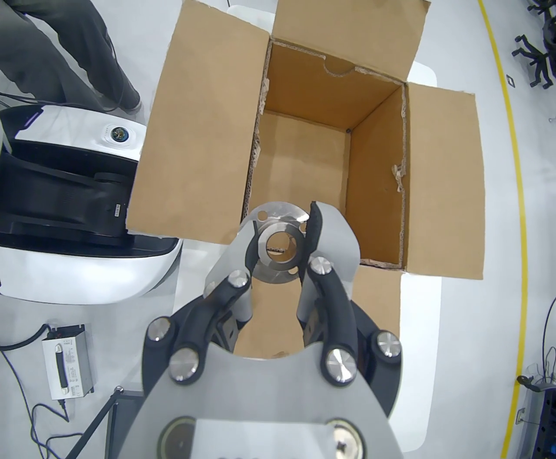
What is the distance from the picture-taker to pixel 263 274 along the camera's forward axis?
12.7 centimetres

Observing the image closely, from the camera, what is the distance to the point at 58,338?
29.61 inches

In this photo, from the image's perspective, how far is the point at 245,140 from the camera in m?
0.260

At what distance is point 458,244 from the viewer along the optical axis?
0.282m

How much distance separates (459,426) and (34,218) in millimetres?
2421

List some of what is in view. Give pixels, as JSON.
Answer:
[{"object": "steel flange", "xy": [279, 210]}]

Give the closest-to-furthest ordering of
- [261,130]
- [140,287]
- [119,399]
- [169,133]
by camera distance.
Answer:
[169,133] → [261,130] → [140,287] → [119,399]

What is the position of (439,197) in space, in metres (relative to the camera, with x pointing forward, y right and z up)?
(0.291, 0.256, 0.038)

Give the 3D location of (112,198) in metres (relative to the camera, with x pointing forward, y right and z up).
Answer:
(0.673, -0.502, 0.081)

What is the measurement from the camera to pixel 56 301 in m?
0.567

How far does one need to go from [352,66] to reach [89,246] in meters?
0.791

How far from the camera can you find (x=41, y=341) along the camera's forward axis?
78.4cm

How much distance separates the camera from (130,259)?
598 mm

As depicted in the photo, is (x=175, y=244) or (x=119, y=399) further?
(x=119, y=399)

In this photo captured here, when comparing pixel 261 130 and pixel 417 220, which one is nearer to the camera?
pixel 417 220

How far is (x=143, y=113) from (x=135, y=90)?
0.102 meters

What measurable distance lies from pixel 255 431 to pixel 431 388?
65.4 cm

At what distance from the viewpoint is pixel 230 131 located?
25.4 centimetres
